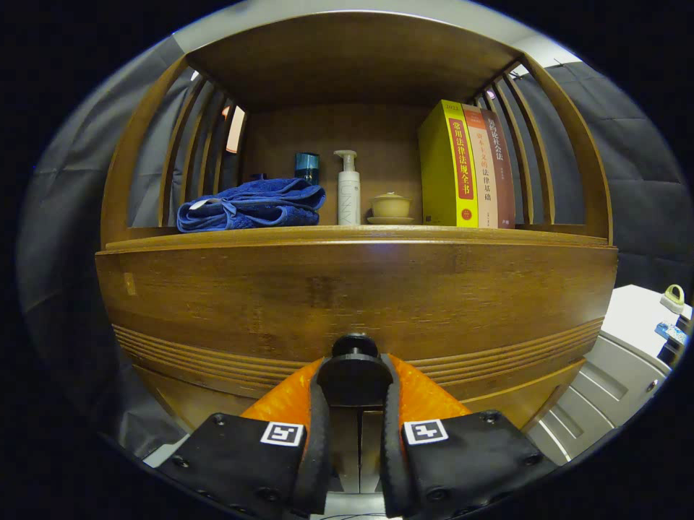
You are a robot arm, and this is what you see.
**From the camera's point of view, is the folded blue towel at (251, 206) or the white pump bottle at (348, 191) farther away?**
The white pump bottle

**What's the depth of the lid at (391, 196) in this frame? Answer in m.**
0.44 m

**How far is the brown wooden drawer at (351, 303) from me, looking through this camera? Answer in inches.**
6 in

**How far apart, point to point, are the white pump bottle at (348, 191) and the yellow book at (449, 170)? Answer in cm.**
22 cm

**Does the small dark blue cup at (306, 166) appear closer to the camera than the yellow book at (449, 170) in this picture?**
Nope

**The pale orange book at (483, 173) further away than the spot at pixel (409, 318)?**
Yep

